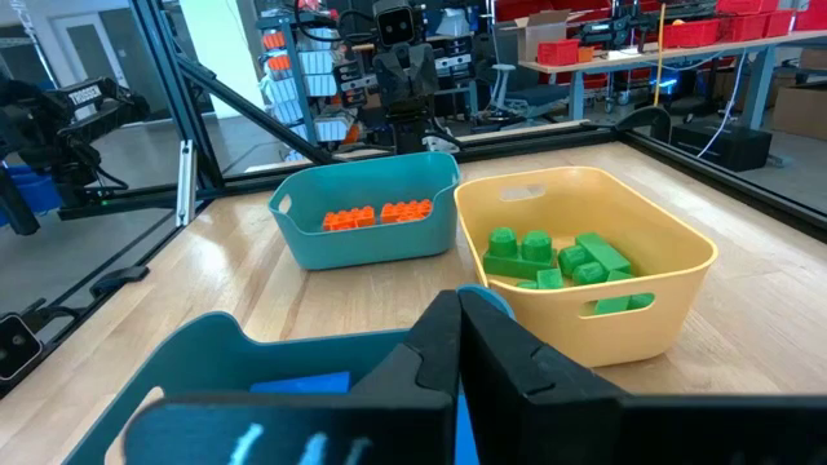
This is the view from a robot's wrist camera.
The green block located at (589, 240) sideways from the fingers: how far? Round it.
Right by 14 centimetres.

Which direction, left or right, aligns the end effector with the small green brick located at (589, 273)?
Right.

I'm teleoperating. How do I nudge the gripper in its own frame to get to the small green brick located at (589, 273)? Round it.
Right by 13 centimetres, down by 9 centimetres, forward by 20 centimetres.

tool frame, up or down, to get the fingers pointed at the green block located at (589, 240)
Down.

